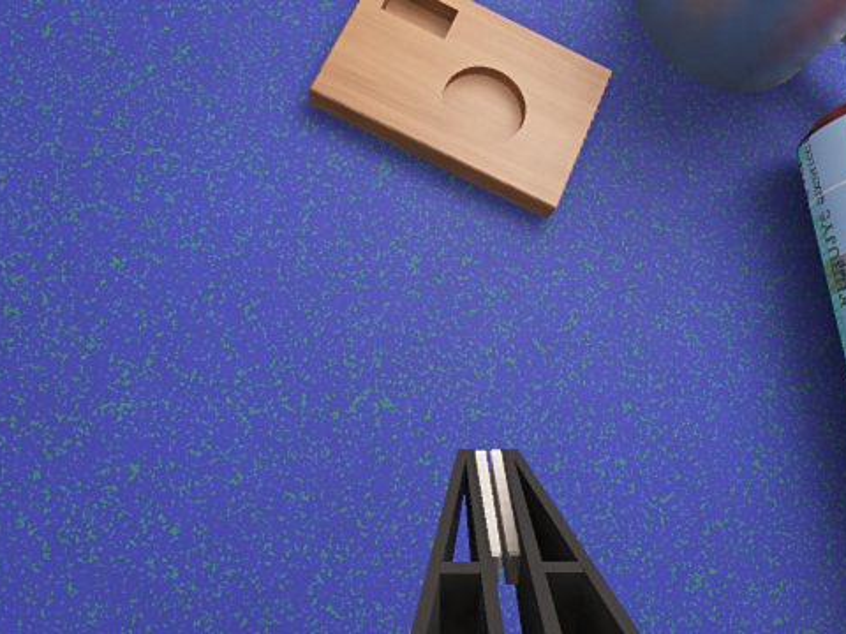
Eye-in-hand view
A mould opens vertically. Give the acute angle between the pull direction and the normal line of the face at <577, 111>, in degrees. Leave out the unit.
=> 0
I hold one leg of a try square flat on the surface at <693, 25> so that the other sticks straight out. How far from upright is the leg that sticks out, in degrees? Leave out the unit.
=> 90
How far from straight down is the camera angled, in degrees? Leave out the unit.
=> 15
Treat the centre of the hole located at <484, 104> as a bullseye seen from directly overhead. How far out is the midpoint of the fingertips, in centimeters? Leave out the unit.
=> 10.5
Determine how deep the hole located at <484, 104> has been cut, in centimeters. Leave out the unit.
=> 0.4
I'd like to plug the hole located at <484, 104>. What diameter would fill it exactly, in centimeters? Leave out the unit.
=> 2.6
